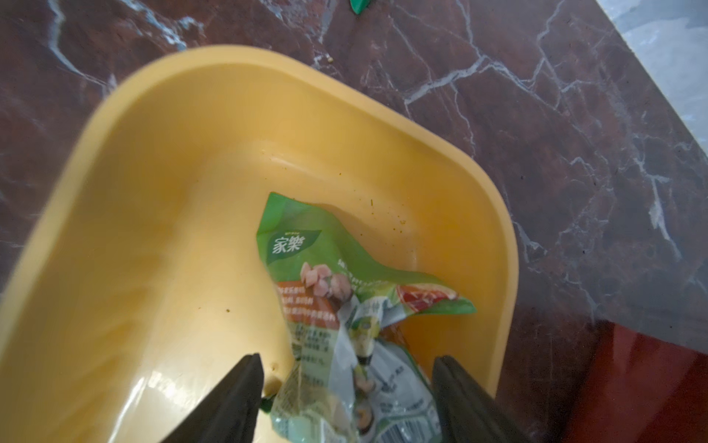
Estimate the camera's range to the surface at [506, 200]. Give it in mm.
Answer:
The surface at [506, 200] sits about 193 mm away.
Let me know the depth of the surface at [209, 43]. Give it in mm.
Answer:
Its depth is about 142 mm.
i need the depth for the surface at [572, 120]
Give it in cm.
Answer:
Its depth is about 21.5 cm.
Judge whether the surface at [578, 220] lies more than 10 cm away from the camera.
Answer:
yes
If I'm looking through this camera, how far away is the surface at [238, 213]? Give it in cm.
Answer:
13.7 cm from the camera.
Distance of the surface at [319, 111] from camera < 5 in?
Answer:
yes
